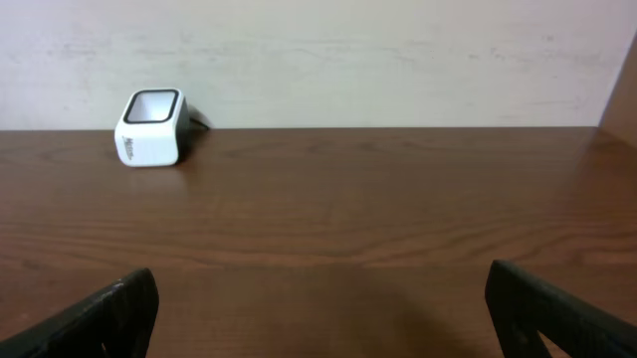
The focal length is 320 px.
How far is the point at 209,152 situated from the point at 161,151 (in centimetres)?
7.7

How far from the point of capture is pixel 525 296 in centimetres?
7.8

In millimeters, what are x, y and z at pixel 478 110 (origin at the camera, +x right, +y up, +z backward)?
(301, 124, -596)

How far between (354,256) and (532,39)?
19.43 inches

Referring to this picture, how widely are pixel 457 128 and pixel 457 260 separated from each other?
1.161 ft

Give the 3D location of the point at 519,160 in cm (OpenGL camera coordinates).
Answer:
(31.5, 2.7, -49.6)

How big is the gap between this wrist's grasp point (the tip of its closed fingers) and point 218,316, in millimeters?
212

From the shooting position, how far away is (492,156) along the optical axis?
510 mm

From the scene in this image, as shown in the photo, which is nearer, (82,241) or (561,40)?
(82,241)

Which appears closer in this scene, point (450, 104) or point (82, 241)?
point (82, 241)

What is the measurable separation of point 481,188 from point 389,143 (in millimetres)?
170

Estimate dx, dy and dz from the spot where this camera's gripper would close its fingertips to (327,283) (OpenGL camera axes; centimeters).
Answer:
(1.2, -6.4, -20.5)

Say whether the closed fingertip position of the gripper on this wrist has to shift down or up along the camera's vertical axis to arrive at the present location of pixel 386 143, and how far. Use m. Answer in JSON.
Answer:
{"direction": "up", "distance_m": 0.093}

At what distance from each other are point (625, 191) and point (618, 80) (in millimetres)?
269

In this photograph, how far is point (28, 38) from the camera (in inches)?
20.70

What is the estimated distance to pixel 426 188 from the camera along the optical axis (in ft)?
1.420

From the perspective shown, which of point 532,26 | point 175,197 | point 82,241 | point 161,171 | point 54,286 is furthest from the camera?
point 532,26

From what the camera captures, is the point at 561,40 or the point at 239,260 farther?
the point at 561,40

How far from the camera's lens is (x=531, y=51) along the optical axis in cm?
54.4

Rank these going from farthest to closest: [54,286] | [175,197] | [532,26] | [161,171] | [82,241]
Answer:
[532,26]
[161,171]
[175,197]
[82,241]
[54,286]

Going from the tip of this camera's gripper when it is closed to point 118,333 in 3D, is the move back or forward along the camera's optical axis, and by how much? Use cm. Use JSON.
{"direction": "back", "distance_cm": 2.0}

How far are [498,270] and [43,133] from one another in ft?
2.523

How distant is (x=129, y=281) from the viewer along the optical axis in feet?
0.272

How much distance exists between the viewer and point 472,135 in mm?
578

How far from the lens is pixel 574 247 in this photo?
13.24 inches

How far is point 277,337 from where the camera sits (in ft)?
0.837

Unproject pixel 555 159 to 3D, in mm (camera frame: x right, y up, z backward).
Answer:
(375, 28, -499)
